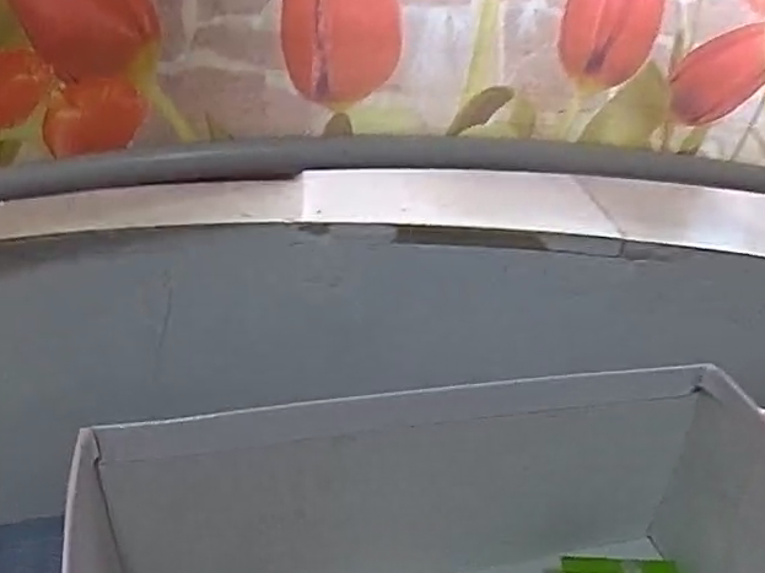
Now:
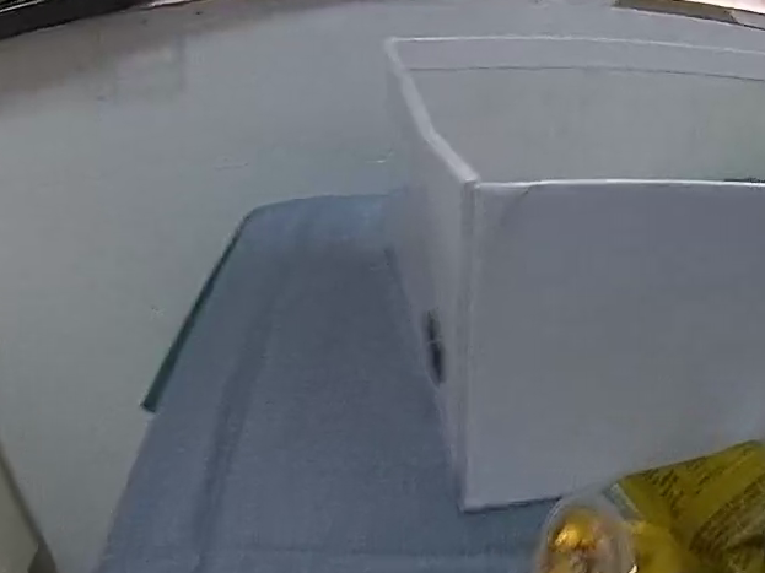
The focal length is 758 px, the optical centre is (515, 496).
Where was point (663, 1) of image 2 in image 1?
[455, 231]
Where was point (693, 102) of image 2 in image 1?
[466, 446]
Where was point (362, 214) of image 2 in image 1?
hidden
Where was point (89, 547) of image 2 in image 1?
out of view
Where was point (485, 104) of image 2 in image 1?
[202, 492]
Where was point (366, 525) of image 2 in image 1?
out of view
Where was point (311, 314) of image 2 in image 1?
out of view
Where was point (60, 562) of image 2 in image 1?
out of view
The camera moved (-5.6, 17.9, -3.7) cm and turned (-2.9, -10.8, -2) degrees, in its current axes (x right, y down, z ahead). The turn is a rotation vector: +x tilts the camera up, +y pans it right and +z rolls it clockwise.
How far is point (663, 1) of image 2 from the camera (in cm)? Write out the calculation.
Match in image 1: (455, 231)
Lens distortion: too large to triangulate
Depth ~ 44.8 cm
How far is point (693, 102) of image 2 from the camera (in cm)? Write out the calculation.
Match in image 1: (466, 446)
Lens distortion: too large to triangulate
Depth ~ 36.9 cm
